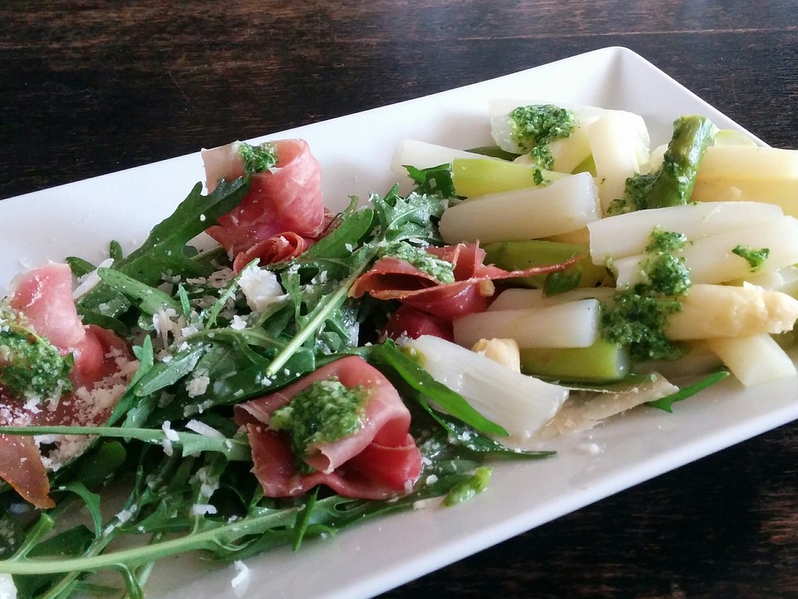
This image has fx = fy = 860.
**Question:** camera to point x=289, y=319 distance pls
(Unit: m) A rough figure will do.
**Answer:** 0.26m

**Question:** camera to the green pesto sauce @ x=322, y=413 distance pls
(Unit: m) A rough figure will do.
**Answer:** 0.23m

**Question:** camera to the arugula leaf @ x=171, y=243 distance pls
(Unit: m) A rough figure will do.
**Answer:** 0.29m

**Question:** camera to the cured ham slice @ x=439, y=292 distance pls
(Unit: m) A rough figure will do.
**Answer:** 0.27m

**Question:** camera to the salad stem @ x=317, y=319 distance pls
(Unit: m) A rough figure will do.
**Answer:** 0.25m

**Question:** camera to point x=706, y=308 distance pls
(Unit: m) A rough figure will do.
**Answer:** 0.25m

